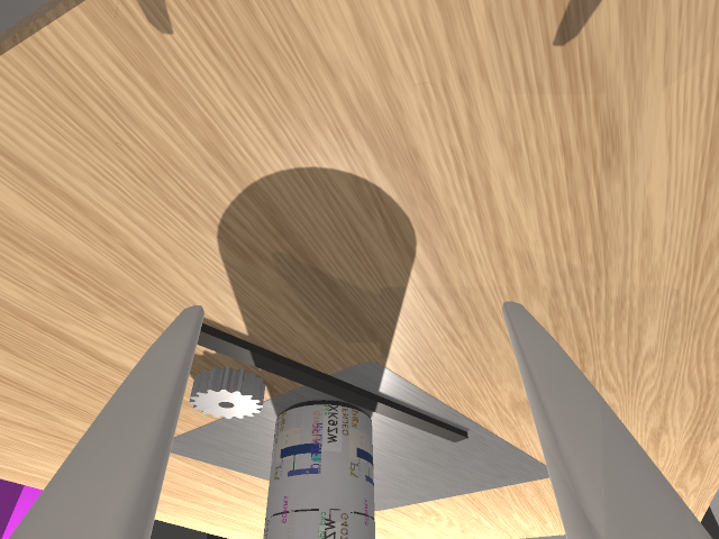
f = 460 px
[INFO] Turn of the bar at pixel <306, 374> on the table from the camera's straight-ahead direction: 46 degrees
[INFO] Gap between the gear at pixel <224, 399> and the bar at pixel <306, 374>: 1.5 centimetres
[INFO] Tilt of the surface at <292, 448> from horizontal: 90 degrees
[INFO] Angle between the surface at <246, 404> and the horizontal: 1 degree
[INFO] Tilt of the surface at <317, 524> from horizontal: 90 degrees
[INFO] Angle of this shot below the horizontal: 40 degrees
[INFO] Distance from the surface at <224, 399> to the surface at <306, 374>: 5.0 centimetres
